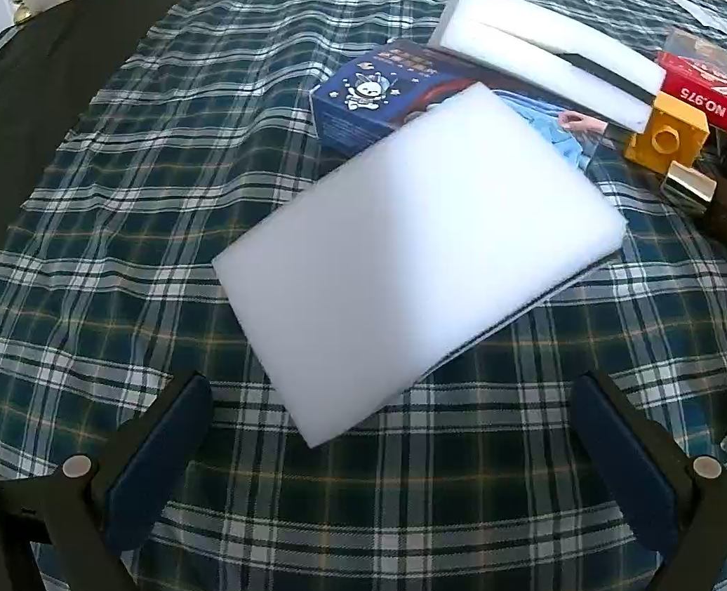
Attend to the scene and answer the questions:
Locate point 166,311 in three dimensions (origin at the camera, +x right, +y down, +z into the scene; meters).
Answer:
(-0.065, 0.006, 0.131)

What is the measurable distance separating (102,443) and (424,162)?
12.2 cm

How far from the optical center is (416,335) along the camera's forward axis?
86 mm

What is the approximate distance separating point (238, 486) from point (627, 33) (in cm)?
35.3

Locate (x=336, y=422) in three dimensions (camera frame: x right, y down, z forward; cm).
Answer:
(-0.6, 2.6, 8.6)

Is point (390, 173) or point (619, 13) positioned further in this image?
point (619, 13)

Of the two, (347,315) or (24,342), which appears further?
(24,342)

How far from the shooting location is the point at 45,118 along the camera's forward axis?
199mm

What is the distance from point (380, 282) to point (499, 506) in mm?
65

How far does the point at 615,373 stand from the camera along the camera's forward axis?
0.367 ft

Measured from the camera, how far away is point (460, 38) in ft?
0.399

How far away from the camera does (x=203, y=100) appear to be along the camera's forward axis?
7.52 inches

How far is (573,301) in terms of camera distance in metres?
0.125

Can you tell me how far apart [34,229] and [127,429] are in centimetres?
13.6

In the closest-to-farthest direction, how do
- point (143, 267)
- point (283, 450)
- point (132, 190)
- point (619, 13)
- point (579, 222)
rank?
1. point (579, 222)
2. point (283, 450)
3. point (143, 267)
4. point (132, 190)
5. point (619, 13)

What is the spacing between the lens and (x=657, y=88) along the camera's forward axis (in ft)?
0.398

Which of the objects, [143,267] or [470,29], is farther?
[143,267]

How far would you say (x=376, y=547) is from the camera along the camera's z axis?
0.094 m

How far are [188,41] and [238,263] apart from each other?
214 millimetres

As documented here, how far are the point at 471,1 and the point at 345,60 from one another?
104 millimetres

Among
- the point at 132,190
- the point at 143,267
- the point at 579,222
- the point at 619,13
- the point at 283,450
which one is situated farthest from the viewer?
the point at 619,13

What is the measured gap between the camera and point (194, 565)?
0.091 m

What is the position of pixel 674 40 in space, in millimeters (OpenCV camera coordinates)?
(178, -141, 165)
